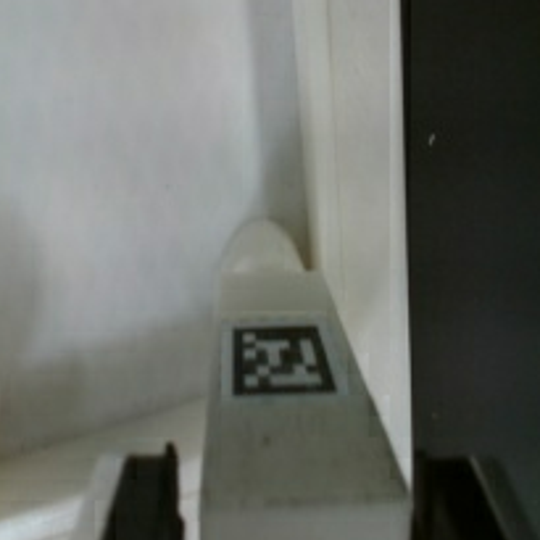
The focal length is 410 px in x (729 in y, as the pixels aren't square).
the black-and-white tag located at column 285, row 362 distance from lens: 89 mm
straight-line distance the white leg located at column 291, row 462 to the black-and-white tag located at column 285, row 362: 22 mm
the point at column 256, row 359 distance from lens: 89 mm
the white leg located at column 291, row 462 depth (from camera): 69 mm
farther object (the point at column 148, row 177 | the point at column 435, row 420): the point at column 435, row 420
